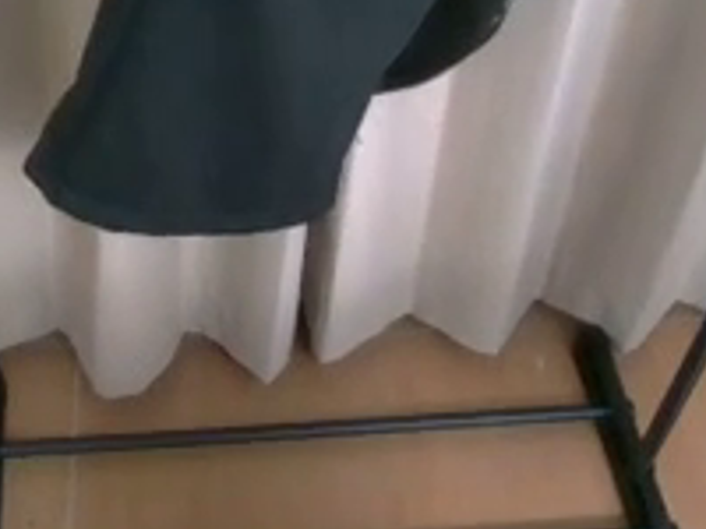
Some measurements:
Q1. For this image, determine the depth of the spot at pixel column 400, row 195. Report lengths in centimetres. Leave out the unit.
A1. 125.0

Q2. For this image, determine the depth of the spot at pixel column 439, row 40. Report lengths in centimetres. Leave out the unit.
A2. 82.1

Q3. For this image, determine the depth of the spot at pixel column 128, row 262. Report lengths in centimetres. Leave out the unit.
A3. 121.3

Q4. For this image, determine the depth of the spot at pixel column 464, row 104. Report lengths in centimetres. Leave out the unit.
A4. 117.8

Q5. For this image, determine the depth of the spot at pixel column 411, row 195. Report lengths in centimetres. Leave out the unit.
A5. 126.2

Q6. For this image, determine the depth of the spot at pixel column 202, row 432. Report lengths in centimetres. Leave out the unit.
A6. 136.6

